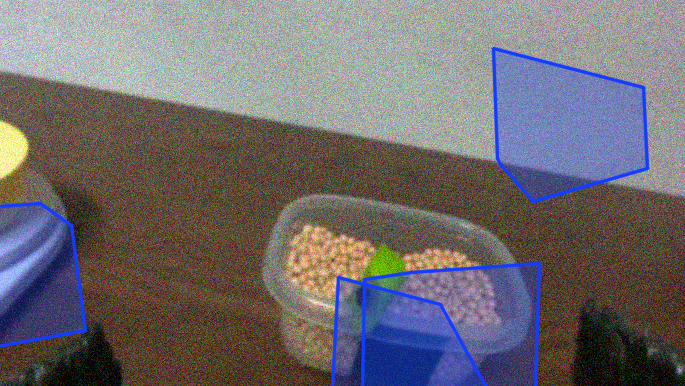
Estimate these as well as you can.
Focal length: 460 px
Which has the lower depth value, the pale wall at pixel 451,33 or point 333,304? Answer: point 333,304
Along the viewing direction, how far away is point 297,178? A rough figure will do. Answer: 50 cm
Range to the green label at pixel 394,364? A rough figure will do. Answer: 27 cm
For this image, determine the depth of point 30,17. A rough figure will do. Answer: 55 cm
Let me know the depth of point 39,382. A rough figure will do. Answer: 7 cm
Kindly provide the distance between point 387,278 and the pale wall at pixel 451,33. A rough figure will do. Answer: 38 cm
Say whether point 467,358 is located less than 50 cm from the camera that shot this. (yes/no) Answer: yes
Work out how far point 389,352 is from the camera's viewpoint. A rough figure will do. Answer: 26 cm
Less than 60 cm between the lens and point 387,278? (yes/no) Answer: yes
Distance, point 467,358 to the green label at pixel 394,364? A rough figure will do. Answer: 4 cm
